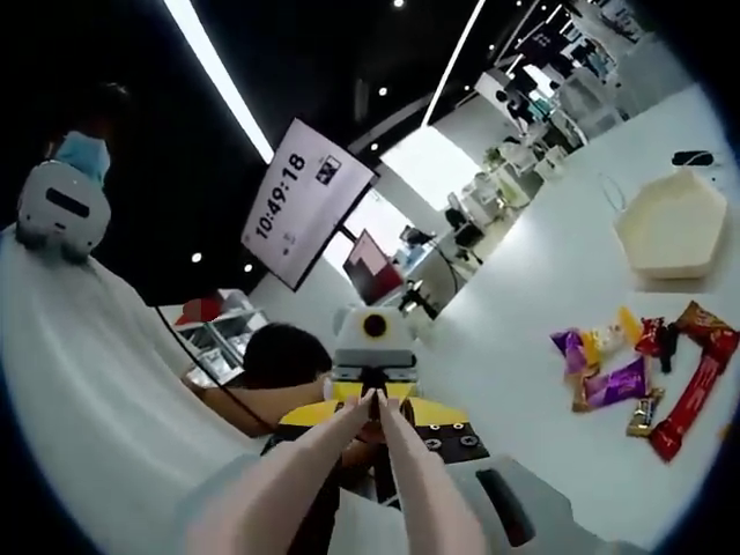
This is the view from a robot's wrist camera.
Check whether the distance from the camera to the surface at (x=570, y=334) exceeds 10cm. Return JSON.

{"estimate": true}

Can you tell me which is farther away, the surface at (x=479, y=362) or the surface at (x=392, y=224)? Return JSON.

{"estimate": "surface at (x=392, y=224)"}

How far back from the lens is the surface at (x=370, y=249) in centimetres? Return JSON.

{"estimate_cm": 83.7}

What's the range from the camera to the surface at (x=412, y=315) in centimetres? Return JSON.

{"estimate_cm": 62.5}

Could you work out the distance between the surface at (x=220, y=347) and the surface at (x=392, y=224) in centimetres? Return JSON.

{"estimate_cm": 371.8}

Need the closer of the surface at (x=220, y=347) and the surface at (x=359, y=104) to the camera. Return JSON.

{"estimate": "surface at (x=220, y=347)"}

